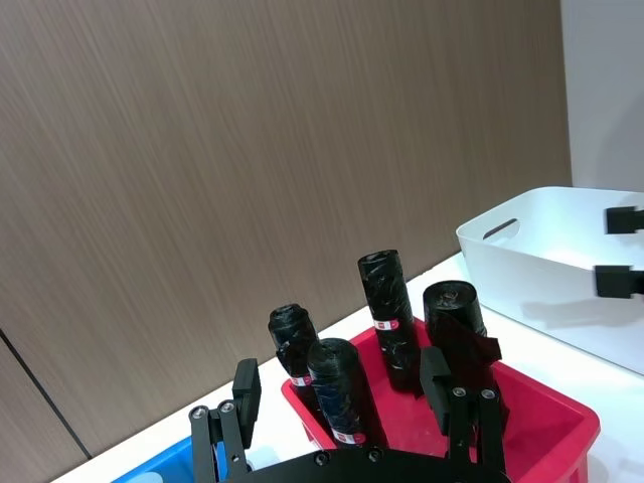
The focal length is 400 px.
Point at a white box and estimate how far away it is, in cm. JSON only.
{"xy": [530, 264], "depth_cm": 44.7}
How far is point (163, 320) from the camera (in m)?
0.527
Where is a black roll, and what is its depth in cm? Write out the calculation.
Pixel: (345, 397)
Endpoints: (319, 404), (368, 388)
Size in the image = √((368 − 319)² + (404 − 388)²) = 52 px
True size ≈ 4.0 cm
Distance = focal length × true size ÷ size in the image = 400 × 4.0 ÷ 52 = 30.8 cm
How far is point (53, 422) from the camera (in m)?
0.489
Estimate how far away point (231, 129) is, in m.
0.521
